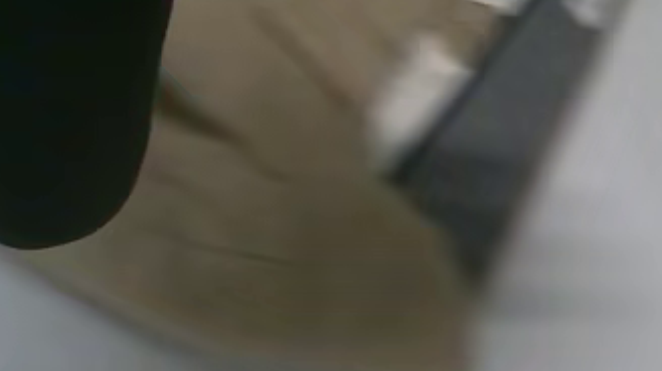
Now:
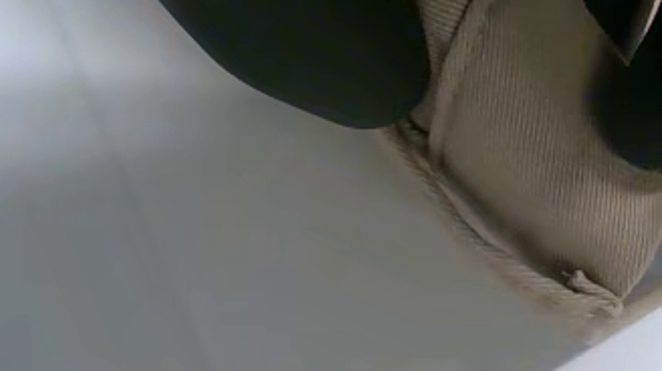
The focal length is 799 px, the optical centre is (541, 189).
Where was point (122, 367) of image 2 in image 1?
out of view
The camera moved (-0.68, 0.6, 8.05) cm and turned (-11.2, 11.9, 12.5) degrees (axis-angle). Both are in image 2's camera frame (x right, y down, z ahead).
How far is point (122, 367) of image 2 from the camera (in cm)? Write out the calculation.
Same point in image 1: out of view, so can't triangulate
Estimated depth ~ 13.5 cm
